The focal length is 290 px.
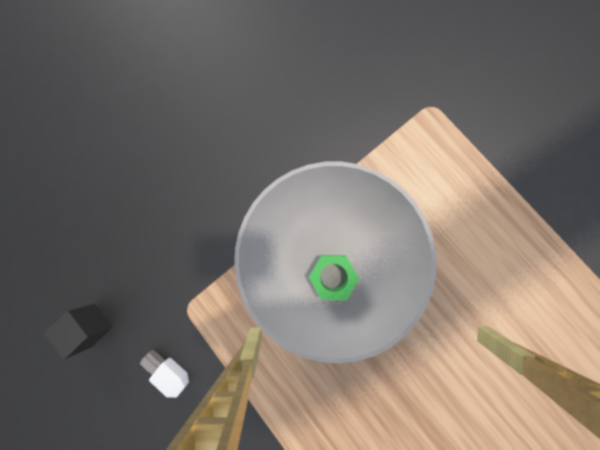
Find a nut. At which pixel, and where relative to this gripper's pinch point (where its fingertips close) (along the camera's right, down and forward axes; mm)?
(334,292), offset (-8, -2, 77)

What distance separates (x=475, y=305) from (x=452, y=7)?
239 millimetres

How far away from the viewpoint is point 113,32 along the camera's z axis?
10.59 inches

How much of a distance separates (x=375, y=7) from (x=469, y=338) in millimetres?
277

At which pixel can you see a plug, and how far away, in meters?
(165,374), 0.231 meters

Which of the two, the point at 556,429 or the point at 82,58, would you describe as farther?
the point at 82,58

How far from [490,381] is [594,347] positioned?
0.077 metres

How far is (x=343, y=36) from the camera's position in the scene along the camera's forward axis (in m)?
0.245

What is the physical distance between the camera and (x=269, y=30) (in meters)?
0.252

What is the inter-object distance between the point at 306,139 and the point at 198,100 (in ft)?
0.338

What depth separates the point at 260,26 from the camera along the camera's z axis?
25.3 cm

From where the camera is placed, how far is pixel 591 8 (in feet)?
0.736

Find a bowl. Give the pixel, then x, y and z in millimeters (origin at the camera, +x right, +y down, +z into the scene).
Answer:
[335, 226], at (28, 1, 232)

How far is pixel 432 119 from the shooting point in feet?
0.762

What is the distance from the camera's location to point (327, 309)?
0.746 ft

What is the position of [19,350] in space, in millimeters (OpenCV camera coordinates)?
(-253, 113, 261)

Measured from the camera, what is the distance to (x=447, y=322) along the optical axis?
222 mm

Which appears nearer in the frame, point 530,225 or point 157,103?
point 530,225

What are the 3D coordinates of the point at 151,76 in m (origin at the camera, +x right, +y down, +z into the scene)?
(-0.135, -0.135, 0.262)
